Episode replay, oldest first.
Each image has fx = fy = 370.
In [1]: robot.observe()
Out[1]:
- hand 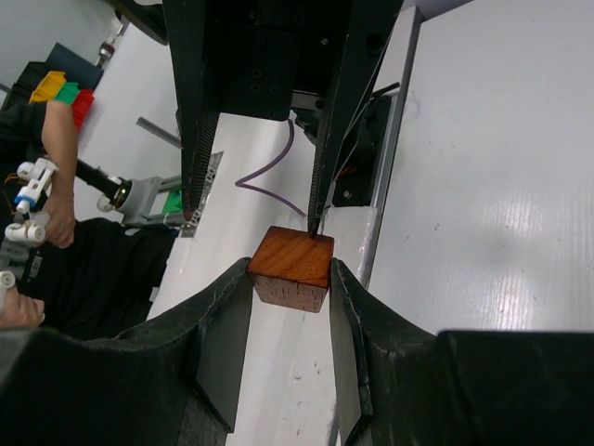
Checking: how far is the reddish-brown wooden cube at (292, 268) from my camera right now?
approximately 13.0 centimetres
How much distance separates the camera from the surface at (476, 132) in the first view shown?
approximately 47.8 centimetres
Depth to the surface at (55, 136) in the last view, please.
approximately 90.9 centimetres
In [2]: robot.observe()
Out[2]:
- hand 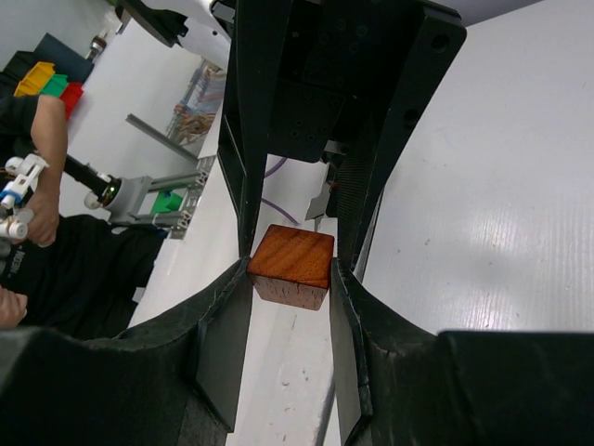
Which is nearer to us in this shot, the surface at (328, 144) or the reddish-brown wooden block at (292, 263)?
the reddish-brown wooden block at (292, 263)
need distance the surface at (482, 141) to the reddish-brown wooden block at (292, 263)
approximately 45.3 centimetres
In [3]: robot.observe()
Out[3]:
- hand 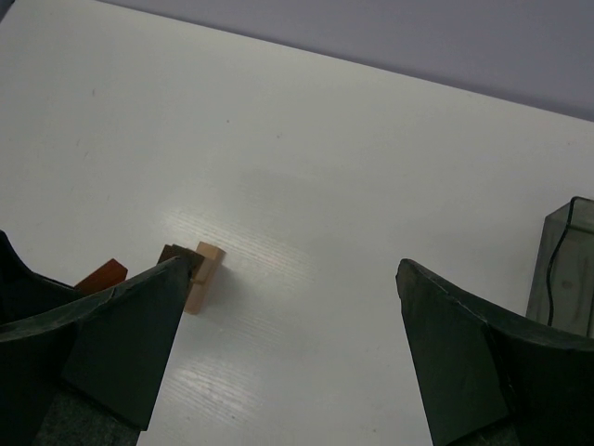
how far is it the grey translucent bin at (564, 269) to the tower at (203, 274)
approximately 41.5 centimetres
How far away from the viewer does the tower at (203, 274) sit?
approximately 44.7 centimetres
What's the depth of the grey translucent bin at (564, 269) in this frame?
approximately 40.0 centimetres
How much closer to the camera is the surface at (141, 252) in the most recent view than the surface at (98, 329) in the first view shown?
54.2 centimetres
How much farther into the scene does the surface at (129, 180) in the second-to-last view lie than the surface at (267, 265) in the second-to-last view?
approximately 95.7 centimetres
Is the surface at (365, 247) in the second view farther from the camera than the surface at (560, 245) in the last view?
yes
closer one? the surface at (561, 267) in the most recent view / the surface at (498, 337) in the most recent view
the surface at (498, 337) in the most recent view
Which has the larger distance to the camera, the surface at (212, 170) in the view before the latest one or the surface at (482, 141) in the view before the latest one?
the surface at (212, 170) in the view before the latest one
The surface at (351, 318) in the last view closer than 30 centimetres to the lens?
no
